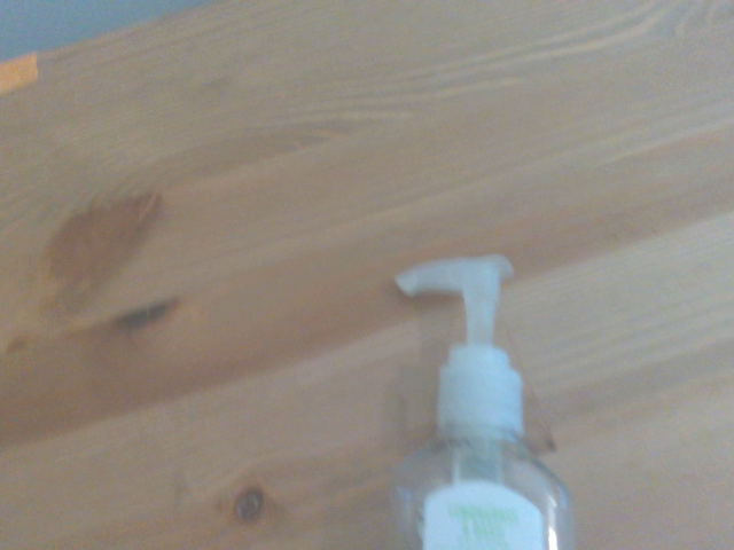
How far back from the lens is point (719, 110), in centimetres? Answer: Roughly 28 cm from the viewpoint.
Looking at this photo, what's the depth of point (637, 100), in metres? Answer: Approximately 0.29 m.
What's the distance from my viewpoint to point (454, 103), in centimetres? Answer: The camera is 29 cm from point (454, 103).
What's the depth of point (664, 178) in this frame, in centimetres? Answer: 27 cm from the camera.
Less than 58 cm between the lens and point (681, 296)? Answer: yes
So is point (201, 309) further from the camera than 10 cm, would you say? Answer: yes
